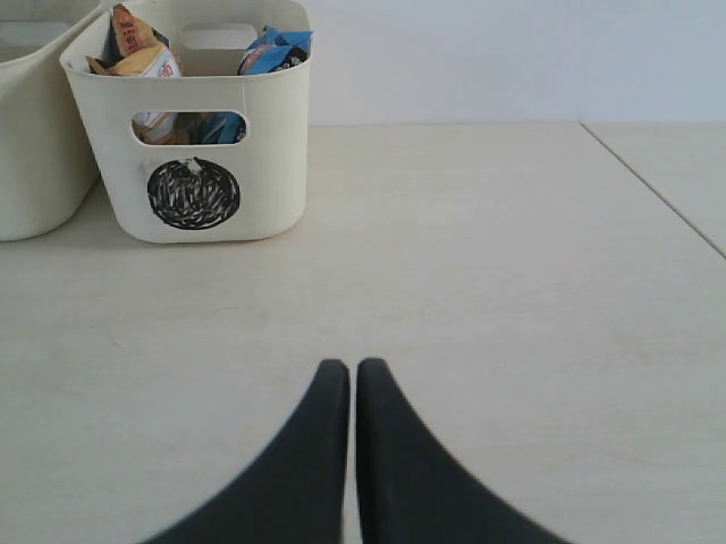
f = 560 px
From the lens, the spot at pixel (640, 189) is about 56.9 centimetres away.
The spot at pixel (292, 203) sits 47.3 centimetres from the camera.
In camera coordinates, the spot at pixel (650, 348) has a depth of 38.3 centimetres.
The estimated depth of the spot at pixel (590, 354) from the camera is 37.7 centimetres.
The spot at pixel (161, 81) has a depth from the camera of 37.0 centimetres.
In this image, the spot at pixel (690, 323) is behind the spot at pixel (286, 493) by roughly 33.6 centimetres.
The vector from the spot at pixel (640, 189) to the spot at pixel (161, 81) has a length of 46.1 centimetres.
